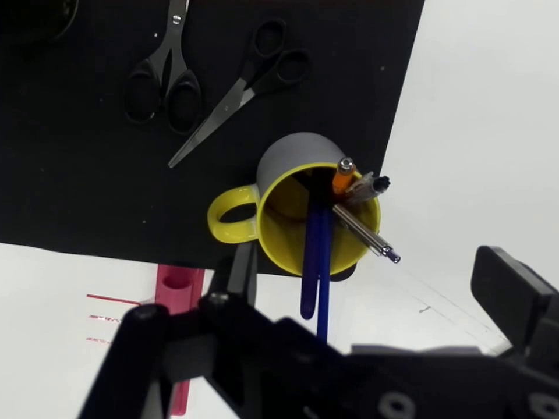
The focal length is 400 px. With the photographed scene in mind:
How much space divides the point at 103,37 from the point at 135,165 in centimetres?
10.0

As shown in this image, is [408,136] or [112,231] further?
[112,231]

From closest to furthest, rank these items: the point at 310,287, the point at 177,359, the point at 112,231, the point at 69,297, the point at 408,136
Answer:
the point at 177,359
the point at 310,287
the point at 408,136
the point at 112,231
the point at 69,297

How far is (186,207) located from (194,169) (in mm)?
36

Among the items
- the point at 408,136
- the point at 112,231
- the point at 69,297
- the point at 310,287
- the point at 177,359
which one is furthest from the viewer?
the point at 69,297

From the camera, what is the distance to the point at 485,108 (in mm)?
332

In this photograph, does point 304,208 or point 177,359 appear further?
point 304,208

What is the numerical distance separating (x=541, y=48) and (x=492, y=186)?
117 millimetres

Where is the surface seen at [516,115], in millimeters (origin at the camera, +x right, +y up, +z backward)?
(201, 80, -335)

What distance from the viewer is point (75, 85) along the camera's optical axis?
1.028 feet

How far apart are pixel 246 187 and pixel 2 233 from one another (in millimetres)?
226

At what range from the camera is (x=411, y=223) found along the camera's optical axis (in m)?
0.370

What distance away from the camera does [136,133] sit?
12.92 inches

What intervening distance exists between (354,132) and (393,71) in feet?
0.185

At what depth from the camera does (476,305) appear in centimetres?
40.7

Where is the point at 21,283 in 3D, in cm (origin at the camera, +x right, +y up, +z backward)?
(-24.6, -7.0, -38.4)

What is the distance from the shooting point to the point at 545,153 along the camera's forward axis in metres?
0.348

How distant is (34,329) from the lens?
40.4 centimetres

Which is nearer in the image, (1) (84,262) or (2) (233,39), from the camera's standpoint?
(2) (233,39)

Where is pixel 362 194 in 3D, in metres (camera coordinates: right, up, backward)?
(0.051, 0.010, -0.245)

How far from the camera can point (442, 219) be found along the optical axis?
1.211 ft

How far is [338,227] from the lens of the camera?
300mm

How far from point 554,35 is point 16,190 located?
460 millimetres
